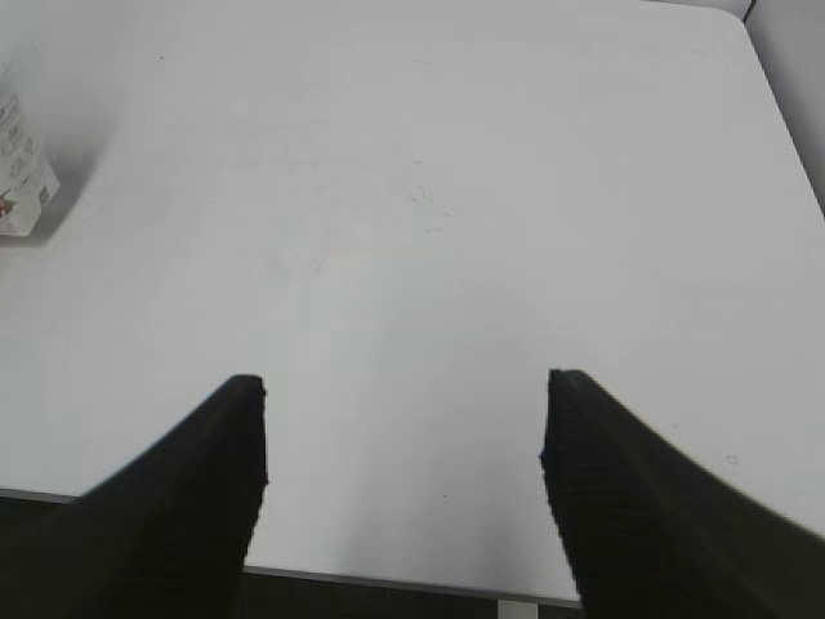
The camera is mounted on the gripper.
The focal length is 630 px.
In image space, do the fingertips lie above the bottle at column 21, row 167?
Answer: No
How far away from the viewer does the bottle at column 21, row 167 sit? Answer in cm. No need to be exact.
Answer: 39 cm
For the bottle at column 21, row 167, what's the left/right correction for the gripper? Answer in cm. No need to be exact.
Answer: Left by 23 cm
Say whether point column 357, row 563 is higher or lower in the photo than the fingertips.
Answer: Lower
